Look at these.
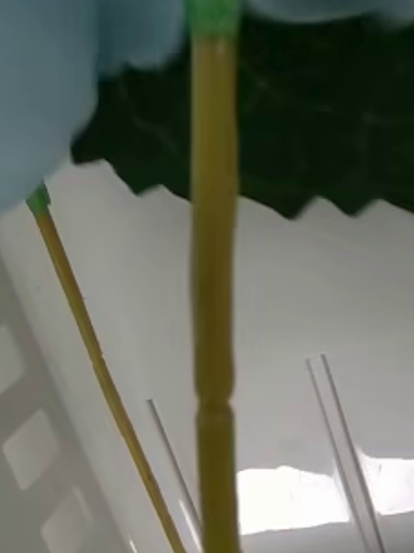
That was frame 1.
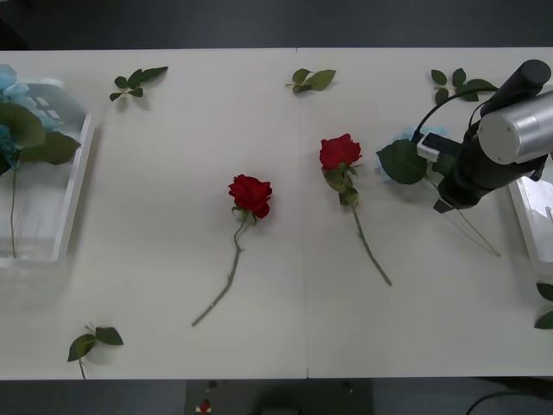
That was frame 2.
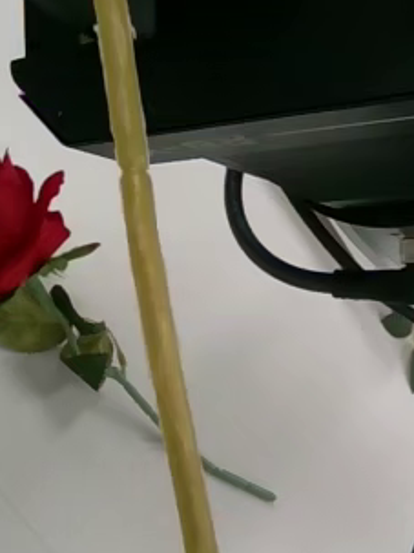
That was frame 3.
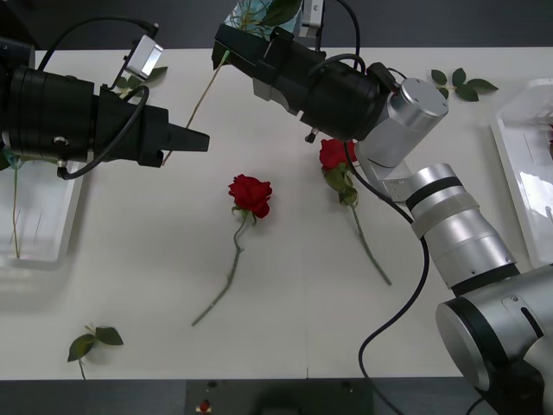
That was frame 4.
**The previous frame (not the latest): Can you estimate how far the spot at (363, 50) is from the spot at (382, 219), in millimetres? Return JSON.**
{"result_mm": 78}

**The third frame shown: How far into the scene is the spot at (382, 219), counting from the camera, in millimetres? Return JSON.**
{"result_mm": 189}

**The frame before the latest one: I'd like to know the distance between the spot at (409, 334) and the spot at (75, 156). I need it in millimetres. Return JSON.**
{"result_mm": 416}

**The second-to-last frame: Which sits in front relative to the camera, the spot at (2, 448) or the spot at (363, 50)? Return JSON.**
{"result": "spot at (363, 50)"}

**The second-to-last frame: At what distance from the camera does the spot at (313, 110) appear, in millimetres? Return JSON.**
{"result_mm": 121}

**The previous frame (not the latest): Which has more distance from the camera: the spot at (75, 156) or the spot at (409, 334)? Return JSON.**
{"result": "spot at (409, 334)"}

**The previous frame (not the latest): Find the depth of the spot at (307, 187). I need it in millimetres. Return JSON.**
{"result_mm": 175}

